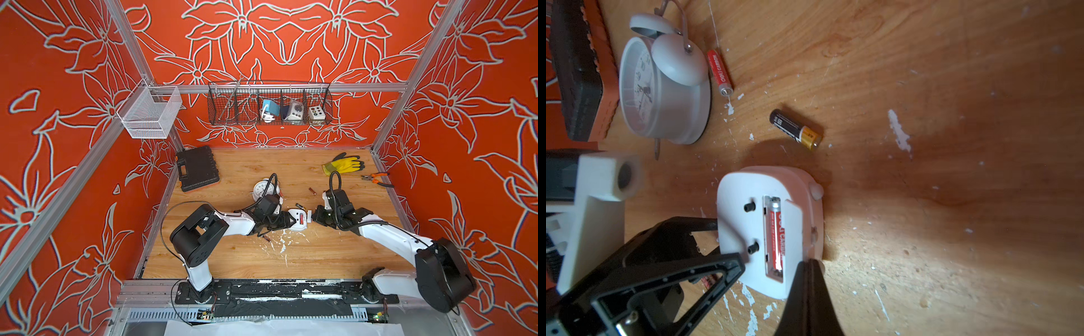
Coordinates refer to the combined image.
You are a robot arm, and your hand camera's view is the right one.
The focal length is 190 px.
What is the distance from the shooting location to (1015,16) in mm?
93

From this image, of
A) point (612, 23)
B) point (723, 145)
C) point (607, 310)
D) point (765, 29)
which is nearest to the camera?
point (607, 310)

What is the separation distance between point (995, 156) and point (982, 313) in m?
0.083

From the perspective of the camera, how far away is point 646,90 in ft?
0.711

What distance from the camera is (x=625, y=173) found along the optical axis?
0.468 ft

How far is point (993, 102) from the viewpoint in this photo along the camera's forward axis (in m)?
0.099

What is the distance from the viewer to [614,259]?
143 mm

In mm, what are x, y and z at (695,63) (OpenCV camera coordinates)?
(-116, -96, 192)

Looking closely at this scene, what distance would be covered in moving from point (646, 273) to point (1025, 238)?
223 millimetres

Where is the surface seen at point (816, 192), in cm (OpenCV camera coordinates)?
(0.5, 2.0, 13.9)

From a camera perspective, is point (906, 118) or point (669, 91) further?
point (669, 91)

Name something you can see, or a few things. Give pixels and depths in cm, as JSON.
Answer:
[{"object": "red battery", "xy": [777, 238], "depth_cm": 13.6}]

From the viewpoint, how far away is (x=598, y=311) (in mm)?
111

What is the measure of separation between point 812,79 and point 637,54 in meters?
0.226

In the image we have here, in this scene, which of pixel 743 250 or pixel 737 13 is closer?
pixel 743 250

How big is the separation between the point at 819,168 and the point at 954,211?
9.2 centimetres

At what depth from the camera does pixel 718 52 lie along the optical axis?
21.5 centimetres

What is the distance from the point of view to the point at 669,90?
192mm
